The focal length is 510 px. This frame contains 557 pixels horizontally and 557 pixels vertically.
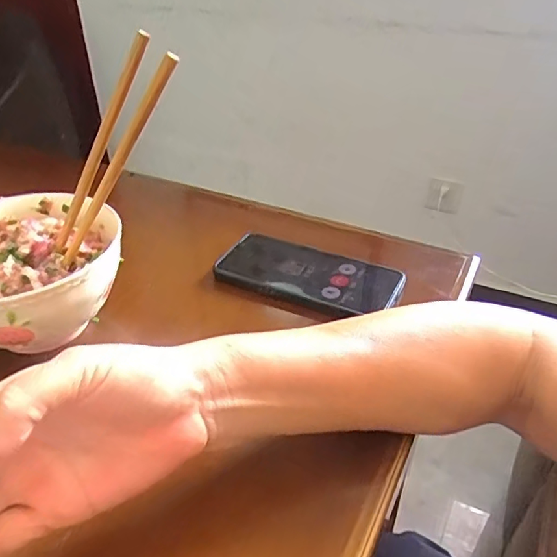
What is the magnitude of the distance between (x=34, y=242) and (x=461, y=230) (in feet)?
4.480

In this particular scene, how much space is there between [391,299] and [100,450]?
27.7cm

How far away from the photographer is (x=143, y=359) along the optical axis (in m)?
0.248

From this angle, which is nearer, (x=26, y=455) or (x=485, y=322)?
(x=26, y=455)

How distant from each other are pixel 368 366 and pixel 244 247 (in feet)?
0.740

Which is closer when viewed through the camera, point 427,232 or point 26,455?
point 26,455

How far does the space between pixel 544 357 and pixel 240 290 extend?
0.248 metres

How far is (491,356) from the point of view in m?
0.319

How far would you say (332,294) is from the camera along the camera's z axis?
0.437 m

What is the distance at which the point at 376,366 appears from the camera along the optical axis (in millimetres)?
300

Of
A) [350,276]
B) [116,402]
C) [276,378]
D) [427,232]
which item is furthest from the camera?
[427,232]

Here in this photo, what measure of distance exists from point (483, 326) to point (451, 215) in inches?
47.11

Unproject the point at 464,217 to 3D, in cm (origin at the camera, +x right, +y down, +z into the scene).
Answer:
(54.1, -17.9, 148.6)

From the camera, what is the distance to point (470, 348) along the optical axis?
1.055 ft

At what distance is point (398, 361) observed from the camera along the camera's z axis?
30.4 cm

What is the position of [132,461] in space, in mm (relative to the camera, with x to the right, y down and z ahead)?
(-71, 90, 250)

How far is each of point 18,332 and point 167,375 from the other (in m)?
0.151

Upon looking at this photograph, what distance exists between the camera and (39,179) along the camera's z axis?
69.24 inches

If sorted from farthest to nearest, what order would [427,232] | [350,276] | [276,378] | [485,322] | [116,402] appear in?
[427,232]
[350,276]
[485,322]
[276,378]
[116,402]

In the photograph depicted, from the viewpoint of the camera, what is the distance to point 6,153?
1713 millimetres

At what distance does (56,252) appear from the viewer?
382mm

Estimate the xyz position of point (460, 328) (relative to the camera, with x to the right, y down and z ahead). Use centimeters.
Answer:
(11.9, 3.3, 33.3)

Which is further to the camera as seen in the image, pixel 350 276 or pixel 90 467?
pixel 350 276
